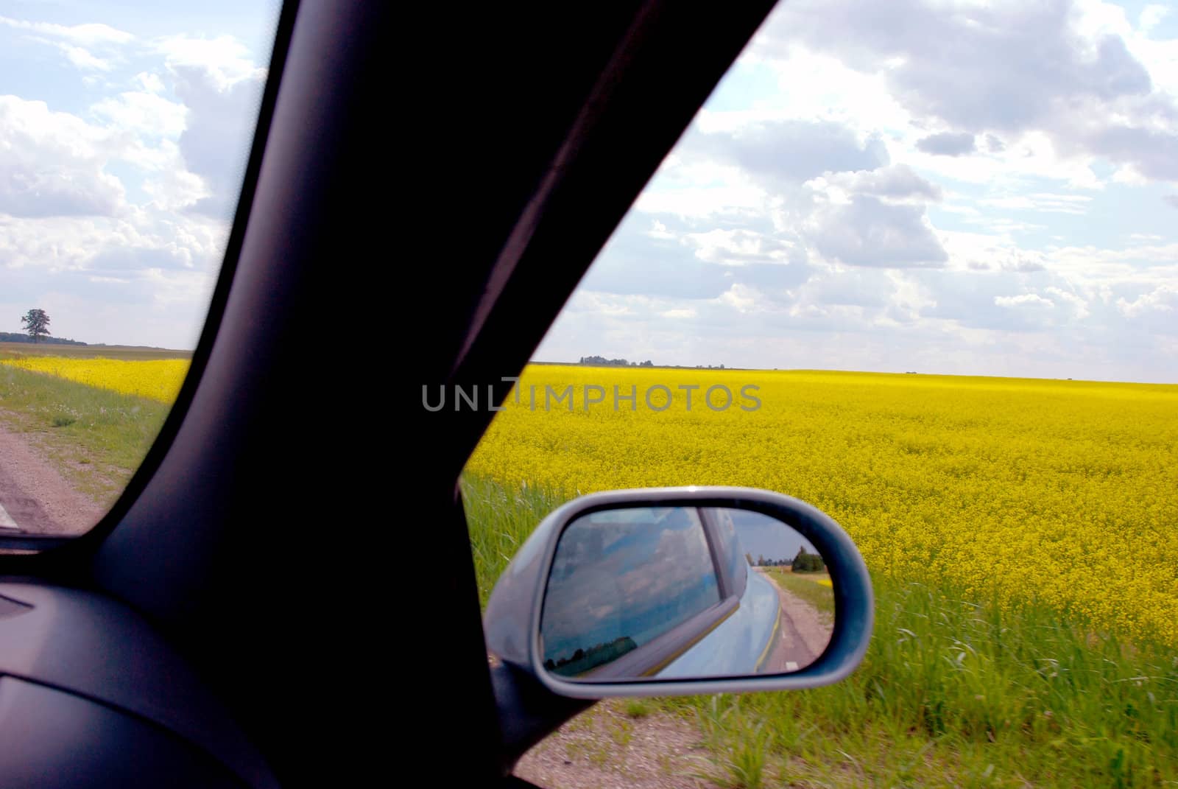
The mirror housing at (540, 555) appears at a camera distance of 68 cm.
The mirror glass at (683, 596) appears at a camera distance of 76 cm.
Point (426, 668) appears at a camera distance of 71 cm.
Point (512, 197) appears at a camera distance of 61 cm.
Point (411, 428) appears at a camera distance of 68 cm.
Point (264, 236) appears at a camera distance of 67 cm.
